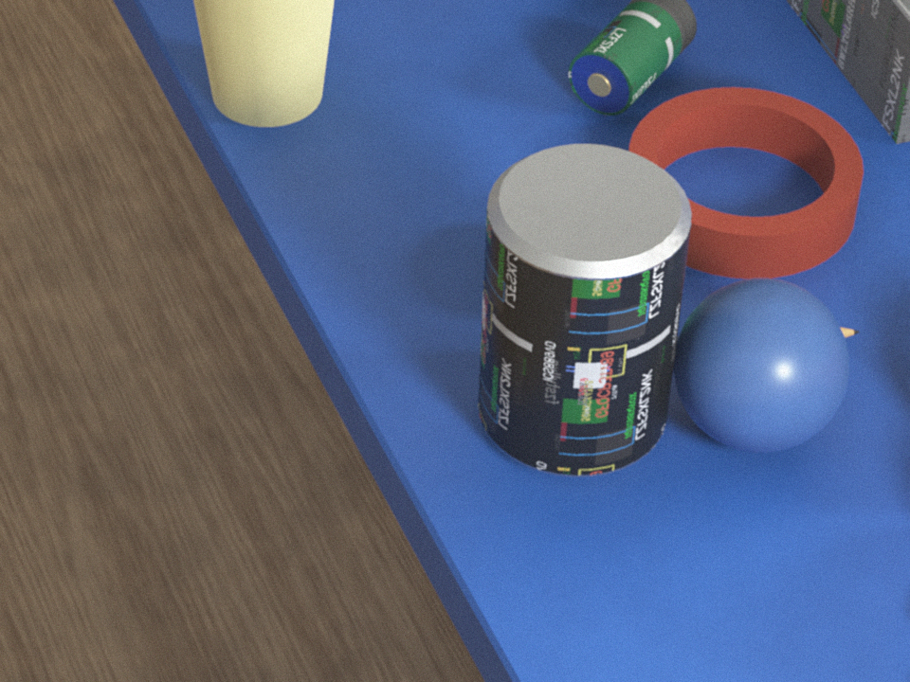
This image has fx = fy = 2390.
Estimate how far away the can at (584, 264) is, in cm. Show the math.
Real size ~ 12.6 cm
Edge pixels: (563, 475), (596, 145)
Size in the image = sqrt((596 - 563)**2 + (475 - 145)**2) = 332 px
Depth = focal length * real size / size in the image = 2390 * 12.6 / 332 = 90.7 cm
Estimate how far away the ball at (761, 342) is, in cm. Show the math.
Real size ~ 6.5 cm
Edge pixels: (761, 278), (761, 452)
Size in the image = 452 - 278 = 174 px
Depth = focal length * real size / size in the image = 2390 * 6.5 / 174 = 89.3 cm
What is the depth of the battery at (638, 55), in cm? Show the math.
Real size ~ 3.2 cm
Edge pixels: (608, 25), (658, 75)
Size in the image = sqrt((658 - 608)**2 + (75 - 25)**2) = 71 px
Depth = focal length * real size / size in the image = 2390 * 3.2 / 71 = 107.7 cm
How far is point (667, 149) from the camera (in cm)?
104.2
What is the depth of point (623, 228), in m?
0.851
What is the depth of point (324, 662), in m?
1.703
